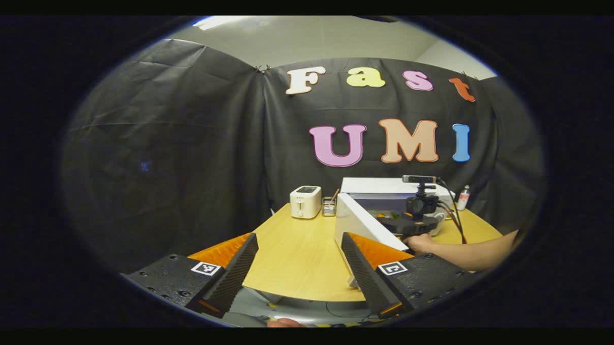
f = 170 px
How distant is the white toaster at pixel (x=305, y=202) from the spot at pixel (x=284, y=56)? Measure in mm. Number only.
1105

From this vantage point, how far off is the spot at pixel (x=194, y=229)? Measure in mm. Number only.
573

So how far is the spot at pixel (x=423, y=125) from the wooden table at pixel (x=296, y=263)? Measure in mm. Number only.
1002

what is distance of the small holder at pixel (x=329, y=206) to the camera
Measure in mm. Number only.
838

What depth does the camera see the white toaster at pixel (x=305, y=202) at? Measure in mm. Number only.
737

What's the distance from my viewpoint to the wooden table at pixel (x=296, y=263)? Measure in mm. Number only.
440

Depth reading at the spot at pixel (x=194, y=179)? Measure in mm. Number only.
590

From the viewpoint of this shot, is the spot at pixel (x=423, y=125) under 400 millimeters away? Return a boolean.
false

